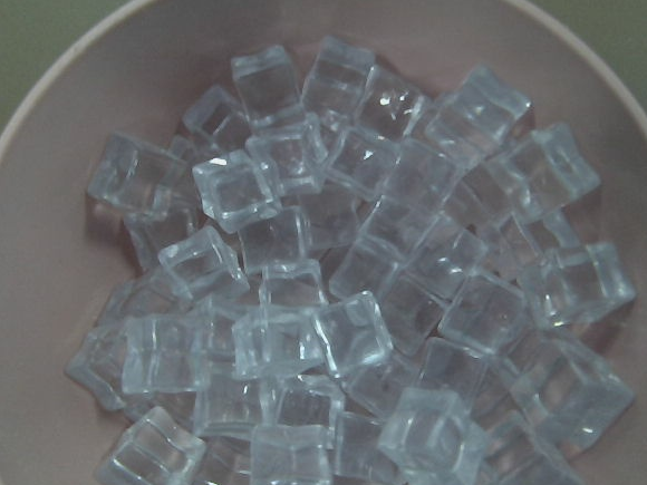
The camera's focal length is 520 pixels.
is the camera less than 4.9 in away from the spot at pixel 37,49 No.
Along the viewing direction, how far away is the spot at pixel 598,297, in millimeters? 164
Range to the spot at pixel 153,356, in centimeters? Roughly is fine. 17
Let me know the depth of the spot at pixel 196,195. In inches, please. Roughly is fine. 7
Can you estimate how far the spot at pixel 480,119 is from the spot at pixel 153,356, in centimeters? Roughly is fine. 13
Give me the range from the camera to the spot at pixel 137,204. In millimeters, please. 182
